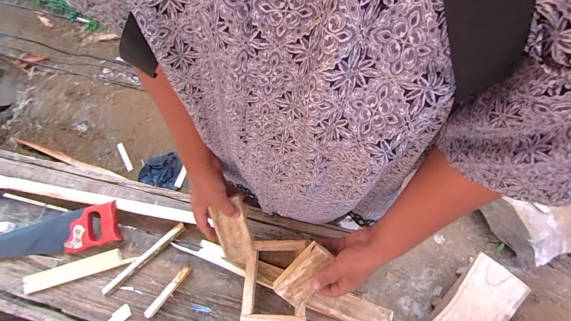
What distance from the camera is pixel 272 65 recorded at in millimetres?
203

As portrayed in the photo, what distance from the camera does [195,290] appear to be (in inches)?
23.00

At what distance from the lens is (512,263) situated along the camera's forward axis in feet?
3.598

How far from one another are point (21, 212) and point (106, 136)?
32.53 inches

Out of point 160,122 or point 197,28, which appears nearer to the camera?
point 197,28

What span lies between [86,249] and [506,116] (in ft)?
2.554

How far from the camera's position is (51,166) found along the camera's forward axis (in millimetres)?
740

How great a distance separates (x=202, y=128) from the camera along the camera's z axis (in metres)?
0.352

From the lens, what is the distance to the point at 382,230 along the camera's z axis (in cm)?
40.8

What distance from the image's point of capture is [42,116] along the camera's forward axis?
4.973ft

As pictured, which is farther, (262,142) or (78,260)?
(78,260)

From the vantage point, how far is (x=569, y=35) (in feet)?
0.406

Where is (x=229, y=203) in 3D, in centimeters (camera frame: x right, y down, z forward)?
(-9.9, 7.6, 48.4)

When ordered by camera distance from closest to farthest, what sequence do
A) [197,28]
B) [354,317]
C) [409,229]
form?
[197,28] < [409,229] < [354,317]

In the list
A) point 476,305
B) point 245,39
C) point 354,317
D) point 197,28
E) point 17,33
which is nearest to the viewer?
point 245,39

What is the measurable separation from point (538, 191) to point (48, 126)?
6.511ft

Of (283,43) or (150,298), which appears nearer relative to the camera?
(283,43)

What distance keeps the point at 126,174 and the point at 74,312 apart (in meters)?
0.902

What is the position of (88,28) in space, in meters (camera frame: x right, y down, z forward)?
(-1.418, -0.948, 1.966)

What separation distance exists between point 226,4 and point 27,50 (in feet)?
8.606

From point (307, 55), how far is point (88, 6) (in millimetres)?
270

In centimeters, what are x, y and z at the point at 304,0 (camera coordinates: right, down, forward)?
(1.2, -9.7, 16.5)

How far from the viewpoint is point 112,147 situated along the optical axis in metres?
1.428
